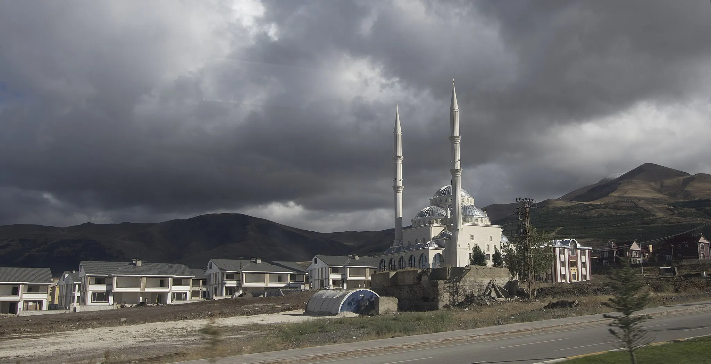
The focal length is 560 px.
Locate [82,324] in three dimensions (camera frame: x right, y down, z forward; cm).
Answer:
(-2216, 1155, 4562)

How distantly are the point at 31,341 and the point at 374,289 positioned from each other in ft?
96.5

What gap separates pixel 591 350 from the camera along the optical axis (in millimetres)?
17625

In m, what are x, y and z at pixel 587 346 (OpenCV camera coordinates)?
(7.75, 5.49, 18.80)

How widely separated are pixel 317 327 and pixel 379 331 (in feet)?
17.4

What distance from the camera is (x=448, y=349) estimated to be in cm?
2041

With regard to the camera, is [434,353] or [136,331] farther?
[136,331]

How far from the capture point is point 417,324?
31.1 m

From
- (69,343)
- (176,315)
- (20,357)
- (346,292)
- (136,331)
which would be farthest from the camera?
(176,315)

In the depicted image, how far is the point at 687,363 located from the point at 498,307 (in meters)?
29.8

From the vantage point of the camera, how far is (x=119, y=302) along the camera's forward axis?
78.8 m

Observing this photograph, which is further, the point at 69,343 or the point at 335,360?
the point at 69,343

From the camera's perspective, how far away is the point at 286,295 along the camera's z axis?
7175cm

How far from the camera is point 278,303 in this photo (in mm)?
59312

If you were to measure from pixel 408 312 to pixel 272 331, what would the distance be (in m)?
14.3

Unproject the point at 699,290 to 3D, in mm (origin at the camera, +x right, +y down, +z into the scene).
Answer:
(28406, 8962, 46500)

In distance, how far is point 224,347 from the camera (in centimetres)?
2266

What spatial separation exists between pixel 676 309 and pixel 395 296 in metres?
24.7

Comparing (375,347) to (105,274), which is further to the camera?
(105,274)

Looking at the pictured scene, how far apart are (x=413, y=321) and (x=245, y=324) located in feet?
42.9

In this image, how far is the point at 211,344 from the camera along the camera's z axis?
33.3 ft

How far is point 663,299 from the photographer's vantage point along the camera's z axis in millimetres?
39406

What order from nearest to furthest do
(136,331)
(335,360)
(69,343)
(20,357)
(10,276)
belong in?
(335,360), (20,357), (69,343), (136,331), (10,276)
